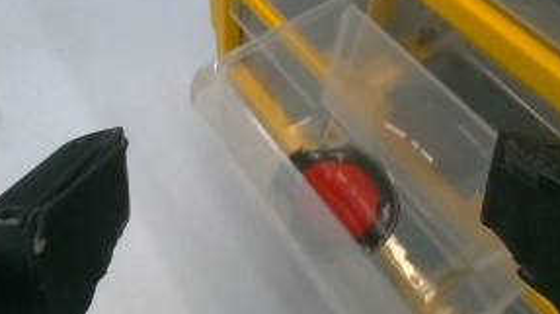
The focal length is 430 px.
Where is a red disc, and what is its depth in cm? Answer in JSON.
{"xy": [340, 180], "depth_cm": 21.1}
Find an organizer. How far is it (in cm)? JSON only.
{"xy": [432, 45], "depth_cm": 19.1}
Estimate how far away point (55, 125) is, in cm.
36.9
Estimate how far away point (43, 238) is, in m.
0.064
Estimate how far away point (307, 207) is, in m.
0.140
